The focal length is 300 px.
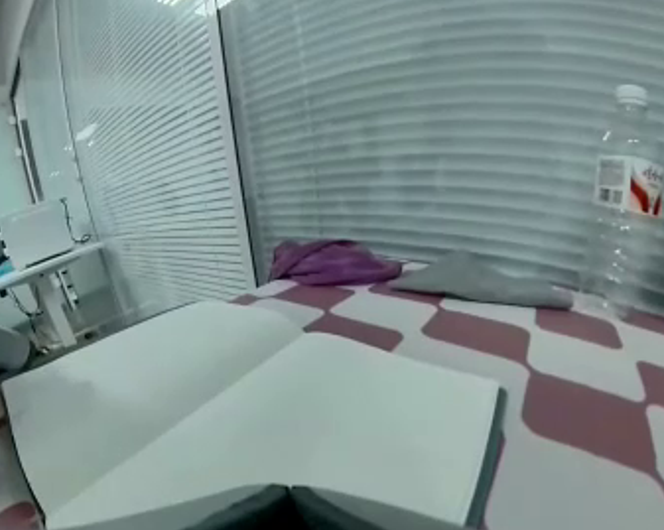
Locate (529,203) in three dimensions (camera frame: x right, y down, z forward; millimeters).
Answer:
(264, -91, 382)

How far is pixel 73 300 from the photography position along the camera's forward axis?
208.9 cm

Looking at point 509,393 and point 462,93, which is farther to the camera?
point 462,93

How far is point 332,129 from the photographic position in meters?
0.509

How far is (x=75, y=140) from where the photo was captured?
107.6 centimetres

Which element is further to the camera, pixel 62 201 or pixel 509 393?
pixel 62 201

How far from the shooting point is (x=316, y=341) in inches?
8.67

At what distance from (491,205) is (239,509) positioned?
45.4 centimetres

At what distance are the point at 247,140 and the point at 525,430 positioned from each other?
649 millimetres

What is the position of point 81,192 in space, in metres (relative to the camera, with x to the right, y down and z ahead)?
(-1.162, -0.418, 1.160)

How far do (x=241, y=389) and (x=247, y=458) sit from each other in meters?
0.056

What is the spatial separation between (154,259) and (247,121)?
0.631m

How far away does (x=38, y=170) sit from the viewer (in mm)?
1607

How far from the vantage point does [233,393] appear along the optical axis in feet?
0.531

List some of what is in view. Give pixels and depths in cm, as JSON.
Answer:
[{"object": "notebook", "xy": [266, 406], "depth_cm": 15.1}]

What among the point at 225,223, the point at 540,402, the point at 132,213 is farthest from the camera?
the point at 132,213

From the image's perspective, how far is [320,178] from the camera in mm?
546

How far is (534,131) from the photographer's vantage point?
356 millimetres
